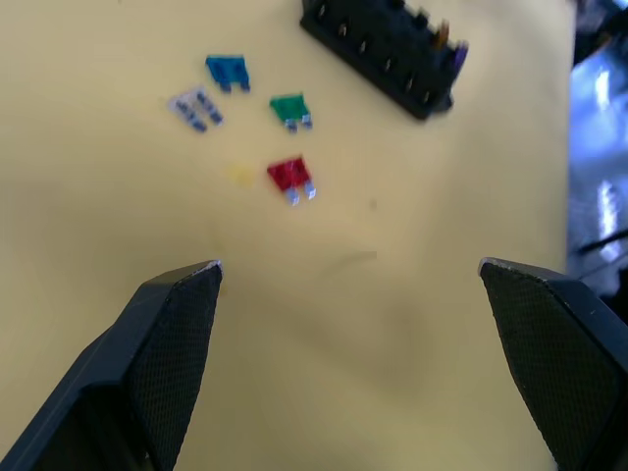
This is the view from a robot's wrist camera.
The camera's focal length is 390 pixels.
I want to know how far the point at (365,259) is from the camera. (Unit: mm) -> 164 millimetres
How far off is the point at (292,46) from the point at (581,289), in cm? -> 18.9 centimetres
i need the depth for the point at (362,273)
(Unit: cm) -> 15.9 centimetres
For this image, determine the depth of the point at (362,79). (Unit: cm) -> 22.1 centimetres
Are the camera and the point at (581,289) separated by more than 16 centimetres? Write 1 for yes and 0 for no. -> 0
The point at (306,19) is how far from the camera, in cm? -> 21.7 centimetres
